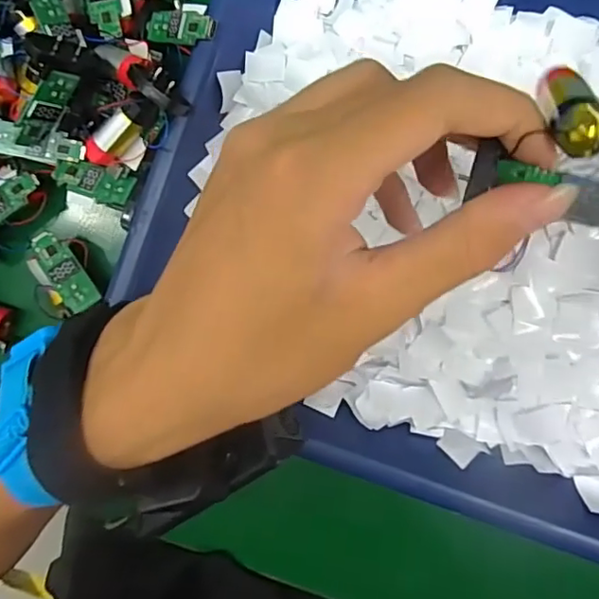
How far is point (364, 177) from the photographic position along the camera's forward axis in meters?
0.140

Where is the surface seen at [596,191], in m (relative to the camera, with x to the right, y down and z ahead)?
(0.090, -0.032, 0.164)

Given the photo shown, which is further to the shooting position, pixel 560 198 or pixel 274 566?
pixel 274 566

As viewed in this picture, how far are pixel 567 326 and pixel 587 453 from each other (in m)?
0.054

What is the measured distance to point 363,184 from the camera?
14.1 centimetres

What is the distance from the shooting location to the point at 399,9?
260 mm

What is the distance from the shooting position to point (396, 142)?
0.138 metres

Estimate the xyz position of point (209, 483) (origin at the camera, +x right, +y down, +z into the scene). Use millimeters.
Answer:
(-31, 62, 221)

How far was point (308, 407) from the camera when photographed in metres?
0.267

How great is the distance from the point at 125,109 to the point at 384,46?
12.6cm

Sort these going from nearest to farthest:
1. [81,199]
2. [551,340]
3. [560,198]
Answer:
[560,198]
[551,340]
[81,199]

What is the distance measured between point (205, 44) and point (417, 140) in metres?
0.159

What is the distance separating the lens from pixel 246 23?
26.0cm

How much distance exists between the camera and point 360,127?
13.5cm

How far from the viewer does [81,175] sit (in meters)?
0.275

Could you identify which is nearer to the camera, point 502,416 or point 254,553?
point 502,416

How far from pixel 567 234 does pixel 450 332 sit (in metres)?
0.068

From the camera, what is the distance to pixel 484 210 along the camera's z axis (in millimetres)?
152

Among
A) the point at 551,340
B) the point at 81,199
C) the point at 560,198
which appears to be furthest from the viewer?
the point at 81,199

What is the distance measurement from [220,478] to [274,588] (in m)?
0.113

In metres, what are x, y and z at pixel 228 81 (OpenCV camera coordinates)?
(-0.034, -0.105, 0.262)

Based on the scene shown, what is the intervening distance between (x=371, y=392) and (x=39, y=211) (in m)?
0.187

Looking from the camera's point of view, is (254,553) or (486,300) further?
(254,553)
